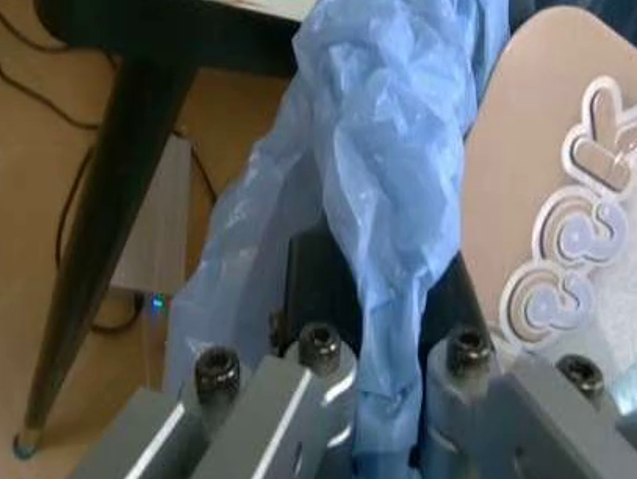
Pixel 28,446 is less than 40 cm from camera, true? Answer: No
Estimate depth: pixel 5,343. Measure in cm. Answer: ~77.1 cm
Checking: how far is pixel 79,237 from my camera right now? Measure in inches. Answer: ~16.7 in
